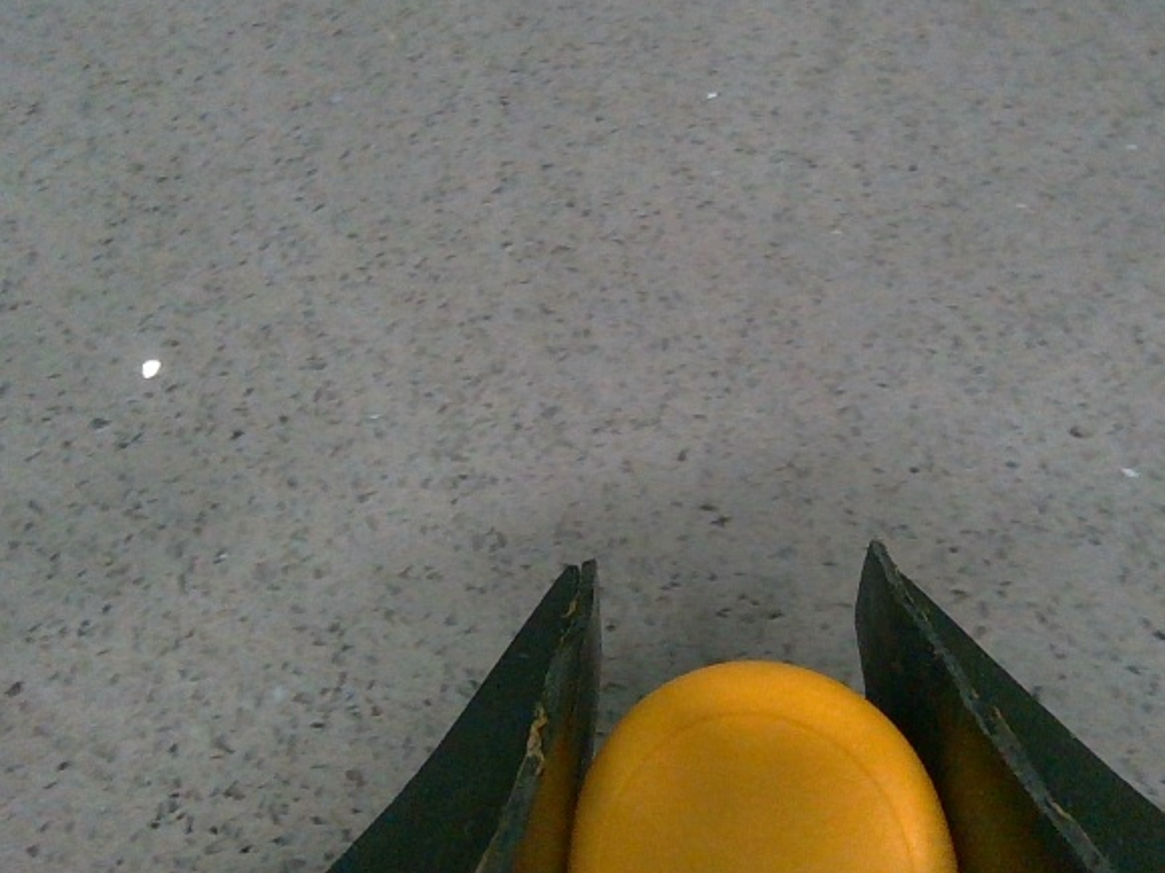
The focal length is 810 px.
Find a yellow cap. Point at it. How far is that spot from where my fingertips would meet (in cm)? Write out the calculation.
Where the fingertips would meet: at (713, 583), depth ≈ 10.2 cm
Yellow cap: at (753, 773), depth ≈ 7.4 cm
Forward = object depth − fingertip depth = 7.4 − 10.2 = -2.8 cm
Right of the fingertips ≈ 0.1 cm
Down from the fingertips ≈ 1.2 cm
Straight-line distance = √(forward² + right² + down²) = √((-2.8)² + 0.1² + 1.2²) = 3.0 cm
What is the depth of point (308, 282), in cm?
20.0
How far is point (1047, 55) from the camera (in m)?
0.273
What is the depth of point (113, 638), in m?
0.153
